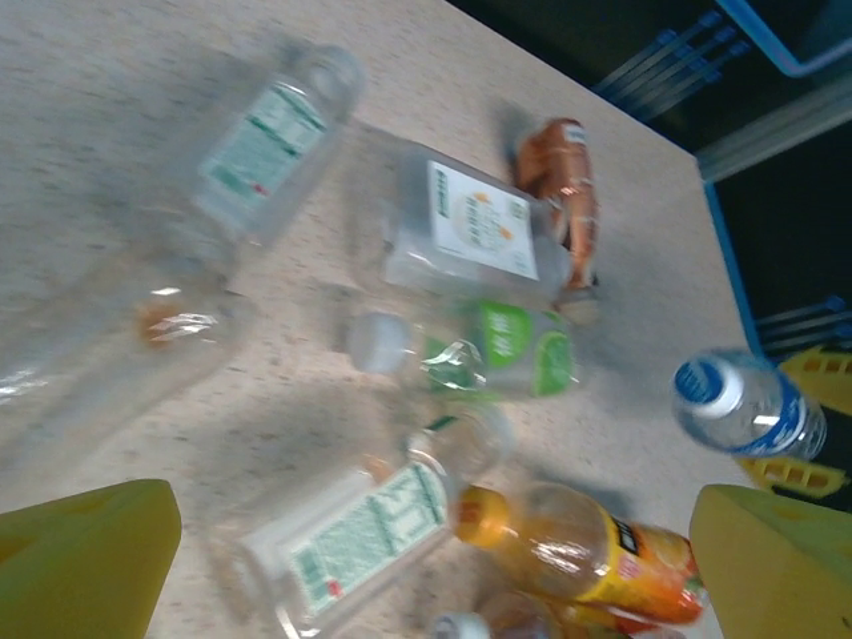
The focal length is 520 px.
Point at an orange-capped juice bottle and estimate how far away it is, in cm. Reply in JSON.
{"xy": [563, 549], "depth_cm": 28.5}
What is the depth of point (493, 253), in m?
0.32
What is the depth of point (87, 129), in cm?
24.5
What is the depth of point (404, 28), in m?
0.42
